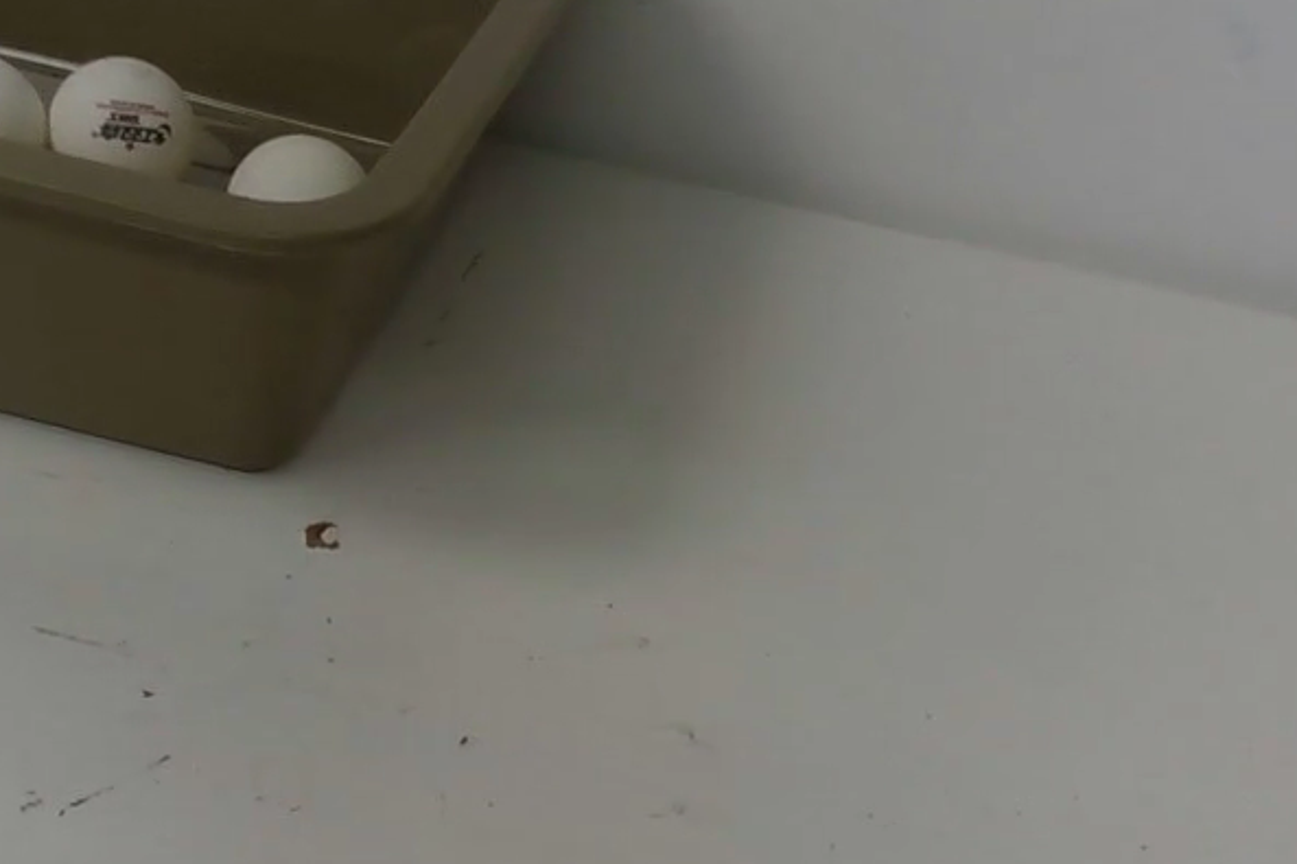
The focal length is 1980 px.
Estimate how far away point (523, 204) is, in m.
0.60
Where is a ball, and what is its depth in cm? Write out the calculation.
Position in the image: (121, 117)
Endpoints: (56, 96), (196, 130)
Apparent span = √((196 − 56)² + (130 − 96)²) = 144 px
Actual span ≈ 3.8 cm
Depth = focal length × actual span / apparent span = 1980 × 3.8 / 144 = 52.2 cm
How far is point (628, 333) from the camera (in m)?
0.55
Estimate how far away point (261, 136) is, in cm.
60.7
